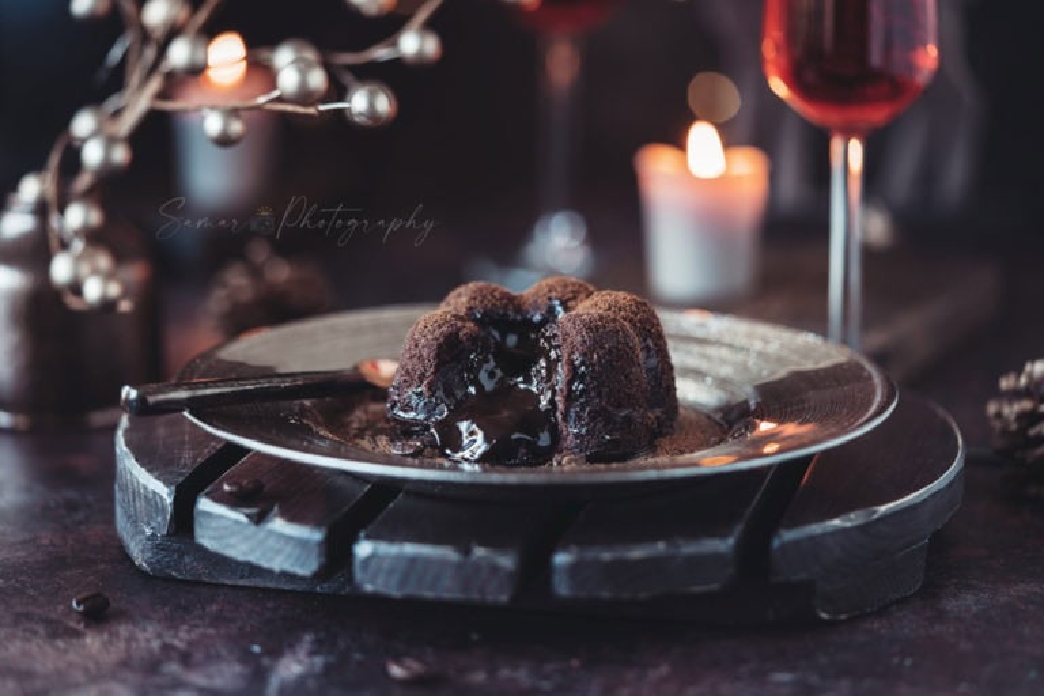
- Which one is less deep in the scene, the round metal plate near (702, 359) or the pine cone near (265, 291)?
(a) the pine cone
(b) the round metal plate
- b
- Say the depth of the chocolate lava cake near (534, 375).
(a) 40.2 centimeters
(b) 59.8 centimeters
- b
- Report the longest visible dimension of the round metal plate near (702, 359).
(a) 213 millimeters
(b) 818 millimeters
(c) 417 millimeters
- a
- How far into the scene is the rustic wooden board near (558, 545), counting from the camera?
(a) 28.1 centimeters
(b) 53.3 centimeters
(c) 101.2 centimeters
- b
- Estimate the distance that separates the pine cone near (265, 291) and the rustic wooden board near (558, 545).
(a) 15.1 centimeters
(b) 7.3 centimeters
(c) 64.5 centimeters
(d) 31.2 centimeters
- d
